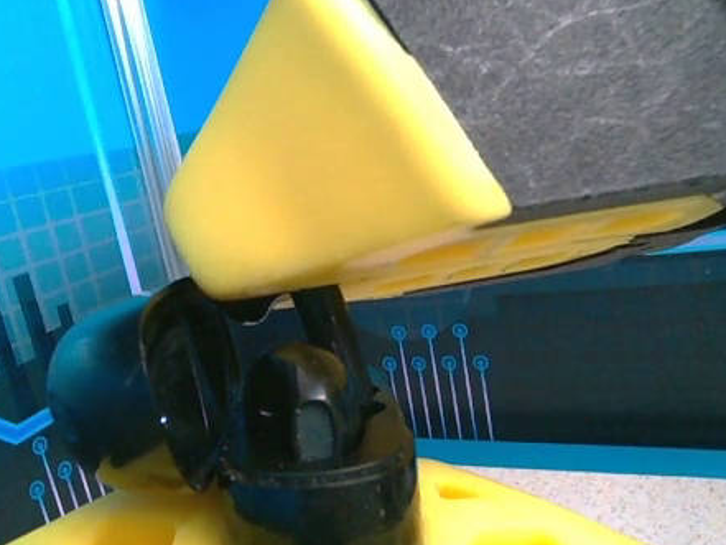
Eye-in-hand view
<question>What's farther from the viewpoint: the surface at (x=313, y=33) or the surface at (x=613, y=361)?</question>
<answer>surface at (x=613, y=361)</answer>
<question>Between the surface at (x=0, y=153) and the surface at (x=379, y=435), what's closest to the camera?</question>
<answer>surface at (x=379, y=435)</answer>
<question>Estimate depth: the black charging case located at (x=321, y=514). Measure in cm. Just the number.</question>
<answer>5.6</answer>
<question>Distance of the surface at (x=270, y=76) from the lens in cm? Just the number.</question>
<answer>6.6</answer>
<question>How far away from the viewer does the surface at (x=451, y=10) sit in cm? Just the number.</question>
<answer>6.1</answer>
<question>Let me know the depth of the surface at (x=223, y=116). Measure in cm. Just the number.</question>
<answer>7.0</answer>
